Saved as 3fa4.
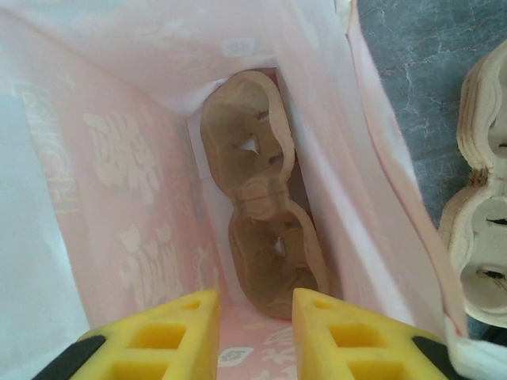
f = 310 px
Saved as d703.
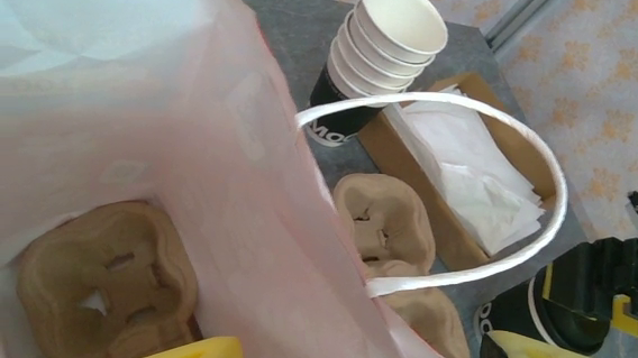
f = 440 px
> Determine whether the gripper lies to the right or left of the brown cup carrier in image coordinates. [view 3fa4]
left
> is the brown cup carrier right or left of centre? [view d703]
left
